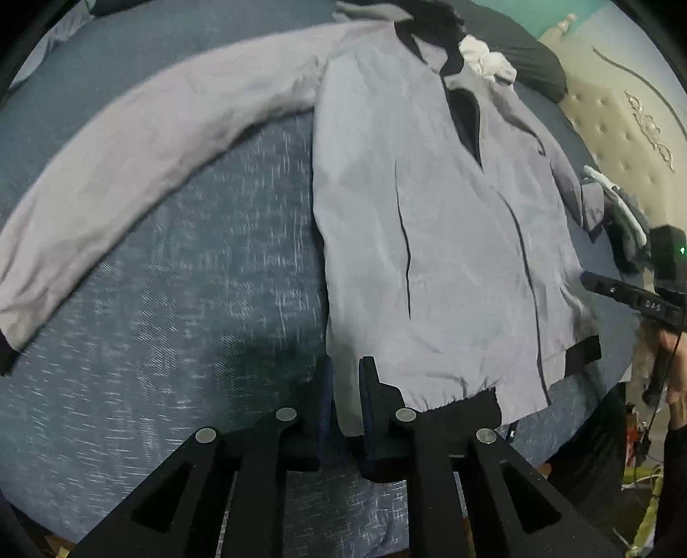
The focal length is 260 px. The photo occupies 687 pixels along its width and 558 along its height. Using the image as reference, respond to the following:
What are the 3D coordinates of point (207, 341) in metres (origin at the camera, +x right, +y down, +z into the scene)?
(-0.079, 0.026, 0.140)

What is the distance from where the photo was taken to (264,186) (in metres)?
0.178

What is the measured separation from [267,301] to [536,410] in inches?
10.96

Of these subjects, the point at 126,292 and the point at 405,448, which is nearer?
the point at 405,448

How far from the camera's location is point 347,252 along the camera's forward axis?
175mm

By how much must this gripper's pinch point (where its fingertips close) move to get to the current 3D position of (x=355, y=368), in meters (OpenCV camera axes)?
(0.007, 0.009, 0.027)

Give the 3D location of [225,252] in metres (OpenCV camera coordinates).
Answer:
(-0.075, -0.028, 0.158)

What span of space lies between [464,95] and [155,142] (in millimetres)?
392

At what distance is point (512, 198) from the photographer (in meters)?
0.280

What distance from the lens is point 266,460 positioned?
0.197 ft

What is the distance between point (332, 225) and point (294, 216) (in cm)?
2.8

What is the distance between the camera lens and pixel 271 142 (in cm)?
19.0

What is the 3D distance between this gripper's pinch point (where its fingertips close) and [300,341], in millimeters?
40

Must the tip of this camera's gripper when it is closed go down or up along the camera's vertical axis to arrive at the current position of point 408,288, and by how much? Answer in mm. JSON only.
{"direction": "up", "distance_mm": 41}

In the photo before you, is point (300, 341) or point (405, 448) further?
point (300, 341)

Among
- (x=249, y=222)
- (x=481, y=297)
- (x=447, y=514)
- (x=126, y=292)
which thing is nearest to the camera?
(x=447, y=514)

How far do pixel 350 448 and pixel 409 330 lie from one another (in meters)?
0.088

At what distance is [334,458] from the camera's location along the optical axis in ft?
0.476

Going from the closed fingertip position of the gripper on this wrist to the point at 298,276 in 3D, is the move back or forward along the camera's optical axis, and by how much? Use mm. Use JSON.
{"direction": "forward", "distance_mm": 40}

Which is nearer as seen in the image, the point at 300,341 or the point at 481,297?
the point at 300,341

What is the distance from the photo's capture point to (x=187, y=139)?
145 mm

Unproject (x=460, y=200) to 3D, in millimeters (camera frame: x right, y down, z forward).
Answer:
(115, -95, 234)

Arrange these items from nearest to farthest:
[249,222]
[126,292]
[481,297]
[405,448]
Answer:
[405,448]
[126,292]
[249,222]
[481,297]

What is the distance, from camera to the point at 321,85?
0.640 feet

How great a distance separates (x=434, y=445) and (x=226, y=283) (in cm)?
14.1

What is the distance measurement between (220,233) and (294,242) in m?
0.050

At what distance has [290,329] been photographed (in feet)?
0.524
